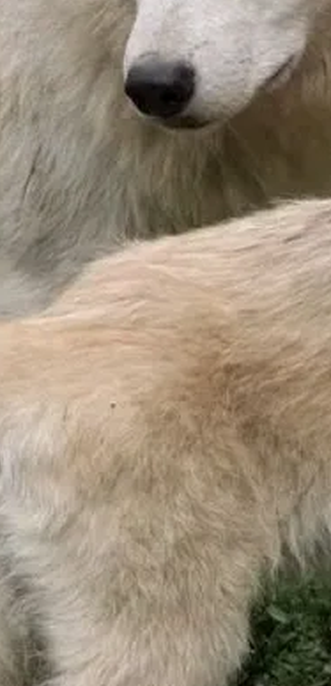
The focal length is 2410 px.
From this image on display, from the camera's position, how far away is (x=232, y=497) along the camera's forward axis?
4061 mm

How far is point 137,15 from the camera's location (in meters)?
4.96

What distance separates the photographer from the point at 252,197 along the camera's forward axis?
5.41 metres

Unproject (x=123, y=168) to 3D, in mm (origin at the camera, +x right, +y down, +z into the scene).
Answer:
(-94, -384, 5311)

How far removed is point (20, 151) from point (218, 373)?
1495mm

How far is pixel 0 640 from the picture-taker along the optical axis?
427 cm

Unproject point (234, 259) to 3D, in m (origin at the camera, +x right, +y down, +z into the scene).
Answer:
(0.12, -0.15, 4.31)

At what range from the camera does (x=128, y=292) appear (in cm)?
426

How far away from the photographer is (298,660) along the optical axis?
5.80m

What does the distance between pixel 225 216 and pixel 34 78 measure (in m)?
0.53

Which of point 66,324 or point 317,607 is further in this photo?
point 317,607

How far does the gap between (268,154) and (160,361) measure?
1339mm

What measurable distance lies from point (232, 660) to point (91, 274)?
2.54ft

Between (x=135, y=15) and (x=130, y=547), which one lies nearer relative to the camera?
(x=130, y=547)

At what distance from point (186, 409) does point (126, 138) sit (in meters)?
1.34

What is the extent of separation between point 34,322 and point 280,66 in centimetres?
97

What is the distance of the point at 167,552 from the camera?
4.05 meters

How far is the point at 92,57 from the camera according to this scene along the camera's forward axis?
530cm

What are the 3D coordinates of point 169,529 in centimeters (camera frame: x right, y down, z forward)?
(1, 31, 404)

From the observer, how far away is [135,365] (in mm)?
4101
